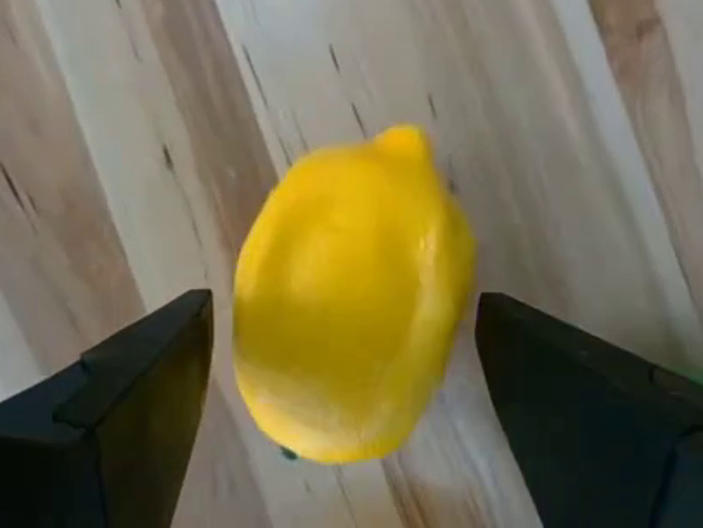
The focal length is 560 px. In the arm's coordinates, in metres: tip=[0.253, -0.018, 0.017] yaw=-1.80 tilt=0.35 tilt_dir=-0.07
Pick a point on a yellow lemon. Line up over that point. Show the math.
Yellow lemon: pixel (352, 295)
Where the gripper would land: (356, 318)
Offset right in the picture ~ -0.001 m
Offset up in the picture ~ 0.006 m
Picture right, in the arm's axes = (cos(yaw), sin(yaw)) = (cos(-1.80), sin(-1.80)) = (-0.227, -0.974)
Picture up, in the arm's axes = (-sin(yaw), cos(yaw)) = (0.974, -0.227)
Move = offset right * picture right + offset up * picture up = -0.001 * (-0.227, -0.974) + 0.006 * (0.974, -0.227) = (0.006, 0.000) m
Goal = tip + move = (0.253, -0.018) + (0.006, 0.000) = (0.259, -0.018) m
Distance to move = sqrt(0.006**2 + 0.000**2) = 0.006 m
Lined up before moving (within 0.02 m)? 0.006 < 0.02, so yes
